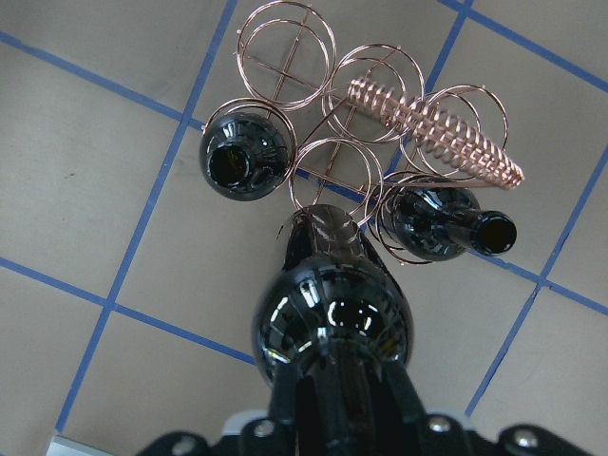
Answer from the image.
Prompt: Camera-to-spot at pixel x=39, y=94 range in millimeters? No need to be exact. Answer in JSON.
Response: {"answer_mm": 483}

Prompt: Camera-to-spot at pixel x=143, y=211 range in millimeters? No need to be exact. Answer in JSON.
Response: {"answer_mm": 512}

Prompt: Camera-to-spot at pixel x=301, y=438 range in millimeters? No need to be exact. Answer in JSON.
Response: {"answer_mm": 119}

Prompt: Camera-to-spot at pixel x=319, y=289 range in millimeters? No need to be exact. Answer in JSON.
Response: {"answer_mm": 180}

